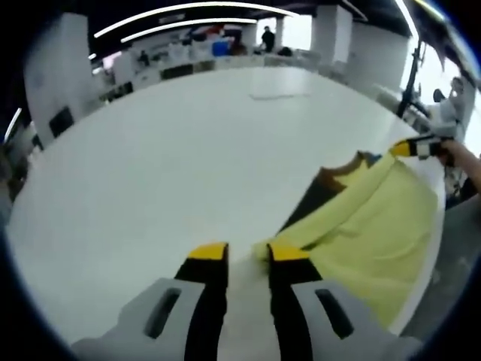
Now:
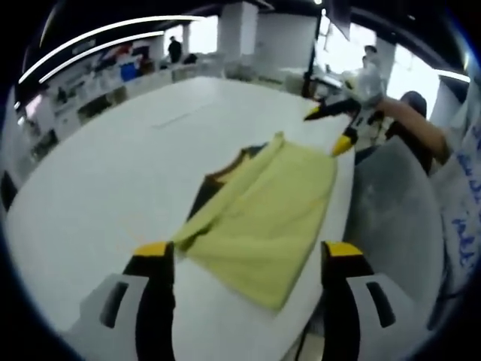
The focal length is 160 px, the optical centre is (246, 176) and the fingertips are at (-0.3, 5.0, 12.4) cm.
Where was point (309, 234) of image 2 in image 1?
[407, 281]
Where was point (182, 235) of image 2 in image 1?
[285, 243]
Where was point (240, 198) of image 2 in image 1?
[359, 214]
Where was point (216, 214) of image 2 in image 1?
[332, 227]
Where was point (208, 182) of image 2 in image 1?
[323, 179]
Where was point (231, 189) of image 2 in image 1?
[349, 197]
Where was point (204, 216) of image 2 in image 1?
[318, 224]
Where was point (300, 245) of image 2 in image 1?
[397, 292]
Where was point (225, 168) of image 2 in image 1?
[342, 167]
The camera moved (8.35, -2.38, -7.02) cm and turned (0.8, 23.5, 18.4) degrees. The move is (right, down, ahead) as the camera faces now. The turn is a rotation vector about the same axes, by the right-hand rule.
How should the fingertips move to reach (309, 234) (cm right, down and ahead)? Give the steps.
Same point in image 1: (407, 281)
Lens distortion: too large to triangulate
Depth by eye ≈ 22.9 cm
Right of the camera ≈ 10.0 cm
Down from the camera ≈ 9.1 cm
From the fingertips = (right, down, depth) - fingertips = (10.0, 9.1, 22.9) - (-0.3, 5.0, 12.4) = (10.3, 4.1, 10.5) cm
Between the fingers? no
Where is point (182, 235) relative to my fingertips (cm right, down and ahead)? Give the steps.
Same point in image 1: (285, 243)
Lens distortion: too large to triangulate
Depth by eye ≈ 21.4 cm
Right of the camera ≈ -9.5 cm
Down from the camera ≈ 8.8 cm
From the fingertips = (right, down, depth) - fingertips = (-9.5, 8.8, 21.4) - (-0.3, 5.0, 12.4) = (-9.2, 3.8, 9.0) cm
Between the fingers? no
